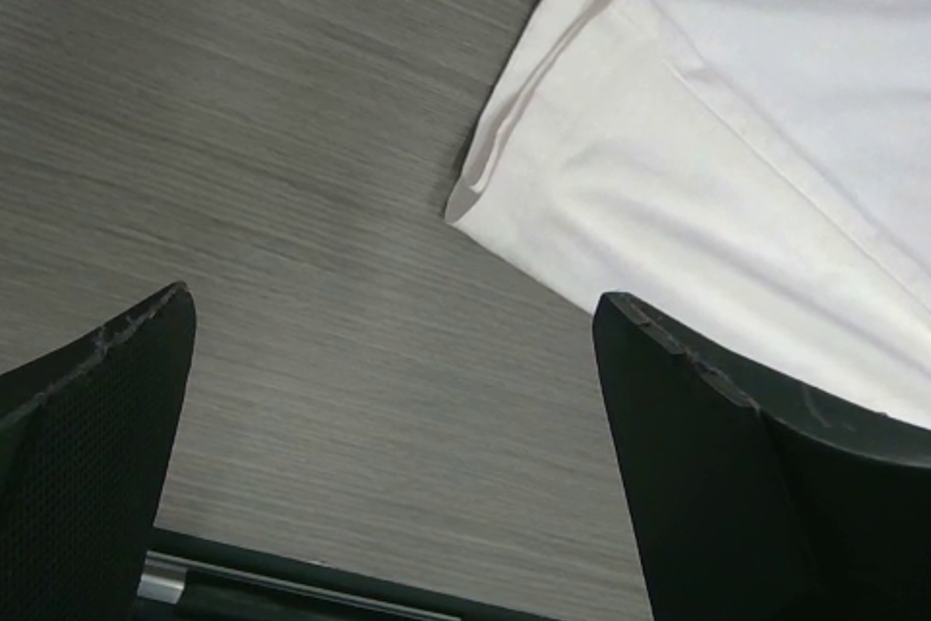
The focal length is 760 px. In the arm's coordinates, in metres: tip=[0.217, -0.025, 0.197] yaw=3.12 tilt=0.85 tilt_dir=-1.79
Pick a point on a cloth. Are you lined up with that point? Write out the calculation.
Cloth: at (757, 120)
Spot straight below the gripper: (308, 235)
Error right in the image ≈ 0.220 m
Error up in the image ≈ 0.054 m
Image right, in the arm's axes = (cos(yaw), sin(yaw)) = (cos(3.12), sin(3.12)) = (-1.000, 0.022)
Image up, in the arm's axes = (-sin(yaw), cos(yaw)) = (-0.022, -1.000)
Move = error right * image right + error up * image up = 0.220 * (-1.000, 0.022) + 0.054 * (-0.022, -1.000) = (-0.221, -0.049) m
New position = tip + move = (0.217, -0.025) + (-0.221, -0.049) = (-0.004, -0.074) m
Length of the move = sqrt((-0.221)^2 + (-0.049)^2) = 0.226 m
Lined up (within 0.02 m)? 0.226 >= 0.02, so no
